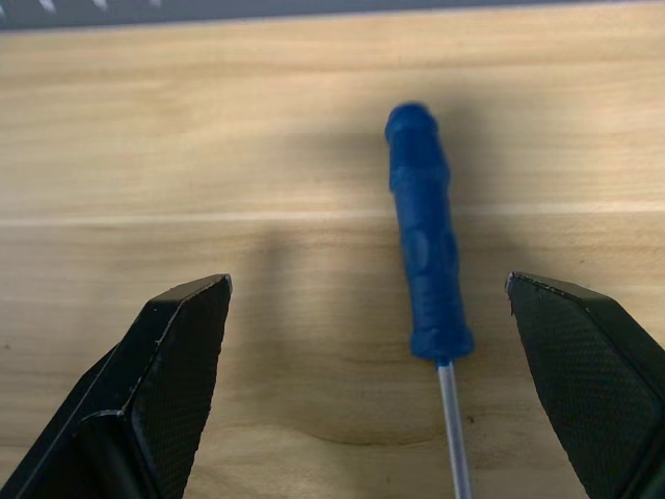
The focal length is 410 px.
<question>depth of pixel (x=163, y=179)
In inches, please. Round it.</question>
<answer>About 6 inches from the camera.</answer>
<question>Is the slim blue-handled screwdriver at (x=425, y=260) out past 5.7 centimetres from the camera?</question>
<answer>Yes</answer>
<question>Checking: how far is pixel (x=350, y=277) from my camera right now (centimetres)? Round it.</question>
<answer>The depth is 13 centimetres.</answer>
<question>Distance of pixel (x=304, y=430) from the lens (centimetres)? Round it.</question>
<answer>Somewhere near 12 centimetres.</answer>
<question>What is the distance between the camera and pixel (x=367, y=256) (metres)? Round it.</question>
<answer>Looks like 0.14 metres.</answer>
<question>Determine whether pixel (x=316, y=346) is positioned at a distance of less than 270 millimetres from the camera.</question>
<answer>Yes</answer>
